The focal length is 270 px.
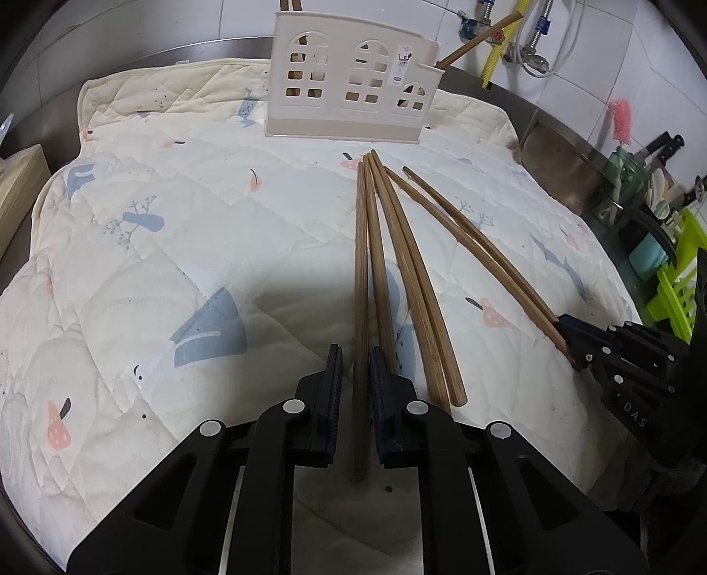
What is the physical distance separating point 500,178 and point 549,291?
0.195 metres

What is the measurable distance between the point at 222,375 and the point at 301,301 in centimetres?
5.6

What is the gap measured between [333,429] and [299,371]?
49mm

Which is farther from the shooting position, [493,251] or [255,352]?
[493,251]

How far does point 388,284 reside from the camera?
157 millimetres

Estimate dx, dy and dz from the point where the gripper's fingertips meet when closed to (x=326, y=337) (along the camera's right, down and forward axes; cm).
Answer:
(-1.4, -1.0, 0.1)

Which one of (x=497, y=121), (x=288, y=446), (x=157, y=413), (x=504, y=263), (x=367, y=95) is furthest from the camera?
(x=497, y=121)

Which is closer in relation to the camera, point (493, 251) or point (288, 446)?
point (288, 446)

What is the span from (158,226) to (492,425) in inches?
8.39

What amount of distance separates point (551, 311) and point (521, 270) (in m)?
0.044

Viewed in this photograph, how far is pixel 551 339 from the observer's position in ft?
0.515

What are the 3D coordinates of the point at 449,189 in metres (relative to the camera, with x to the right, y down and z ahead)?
(0.092, -0.095, 0.247)

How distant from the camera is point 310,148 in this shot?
0.245 metres

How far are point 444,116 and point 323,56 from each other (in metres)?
0.271

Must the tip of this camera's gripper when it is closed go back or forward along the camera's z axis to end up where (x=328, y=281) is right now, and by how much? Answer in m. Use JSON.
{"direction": "forward", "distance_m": 0.022}

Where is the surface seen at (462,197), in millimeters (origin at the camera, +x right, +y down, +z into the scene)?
(104, -86, 243)

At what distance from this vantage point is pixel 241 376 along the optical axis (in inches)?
4.33

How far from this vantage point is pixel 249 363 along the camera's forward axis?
115 millimetres

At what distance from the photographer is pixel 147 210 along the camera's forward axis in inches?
6.14

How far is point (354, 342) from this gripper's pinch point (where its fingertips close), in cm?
0.7

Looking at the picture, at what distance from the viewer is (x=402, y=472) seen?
0.316 ft

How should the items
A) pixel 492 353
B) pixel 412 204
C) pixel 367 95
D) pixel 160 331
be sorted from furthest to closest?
pixel 367 95 > pixel 412 204 > pixel 492 353 > pixel 160 331

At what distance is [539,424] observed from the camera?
0.384 feet

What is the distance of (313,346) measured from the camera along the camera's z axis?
0.127 m

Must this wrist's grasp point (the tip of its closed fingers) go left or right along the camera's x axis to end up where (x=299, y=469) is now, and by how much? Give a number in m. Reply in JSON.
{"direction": "left", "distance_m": 0.023}

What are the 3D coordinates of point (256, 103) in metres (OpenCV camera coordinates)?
(-0.130, -0.238, 0.280)

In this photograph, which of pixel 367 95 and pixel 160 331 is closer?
pixel 160 331
